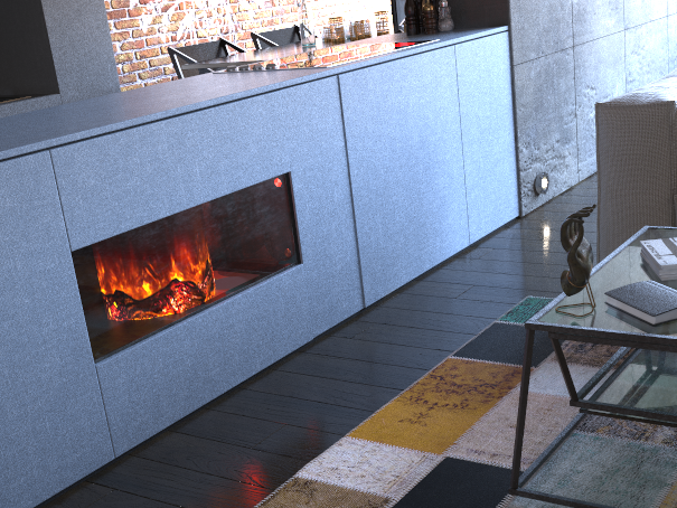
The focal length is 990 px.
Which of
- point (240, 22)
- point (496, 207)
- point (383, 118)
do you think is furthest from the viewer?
point (240, 22)

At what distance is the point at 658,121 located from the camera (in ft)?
10.1

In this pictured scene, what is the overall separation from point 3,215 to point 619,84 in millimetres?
3934

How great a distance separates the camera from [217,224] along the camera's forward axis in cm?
285

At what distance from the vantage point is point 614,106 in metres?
3.17

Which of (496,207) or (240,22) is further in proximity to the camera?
(240,22)

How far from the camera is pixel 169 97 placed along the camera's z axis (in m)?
2.94

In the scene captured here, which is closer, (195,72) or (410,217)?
(410,217)

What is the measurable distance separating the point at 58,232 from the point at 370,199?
1345 mm

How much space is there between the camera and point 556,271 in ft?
12.0

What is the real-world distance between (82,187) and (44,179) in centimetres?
11

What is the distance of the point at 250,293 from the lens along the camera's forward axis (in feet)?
9.69

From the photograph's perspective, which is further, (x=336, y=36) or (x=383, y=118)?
(x=336, y=36)

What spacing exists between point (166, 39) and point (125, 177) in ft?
14.6

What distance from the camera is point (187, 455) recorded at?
2.55 meters

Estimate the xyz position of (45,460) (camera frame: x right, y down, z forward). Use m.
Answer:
(-0.70, 0.49, 2.37)

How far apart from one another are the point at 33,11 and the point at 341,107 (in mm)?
2534

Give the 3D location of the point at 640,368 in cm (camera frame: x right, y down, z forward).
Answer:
(70, 26, 226)

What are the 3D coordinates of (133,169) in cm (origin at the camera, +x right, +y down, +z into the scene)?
(-52, -21, 255)

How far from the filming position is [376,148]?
11.4 feet

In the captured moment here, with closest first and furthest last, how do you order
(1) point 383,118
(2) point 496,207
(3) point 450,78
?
(1) point 383,118 → (3) point 450,78 → (2) point 496,207

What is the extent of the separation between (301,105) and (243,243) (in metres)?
0.49

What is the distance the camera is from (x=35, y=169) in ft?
7.57
